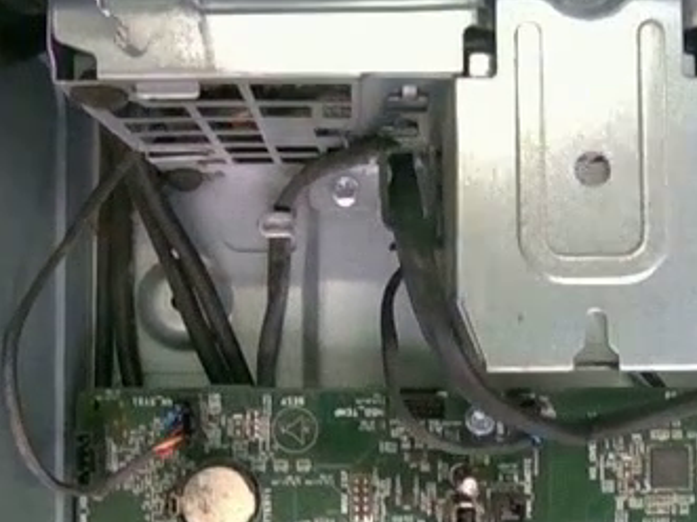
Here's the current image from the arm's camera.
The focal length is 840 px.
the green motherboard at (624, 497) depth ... 23 cm
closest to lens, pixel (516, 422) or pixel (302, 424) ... pixel (516, 422)
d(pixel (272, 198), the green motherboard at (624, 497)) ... 13 cm
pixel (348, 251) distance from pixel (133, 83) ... 10 cm
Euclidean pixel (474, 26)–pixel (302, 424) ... 12 cm
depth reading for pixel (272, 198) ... 25 cm
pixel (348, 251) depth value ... 24 cm
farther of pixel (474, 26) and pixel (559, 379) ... pixel (559, 379)
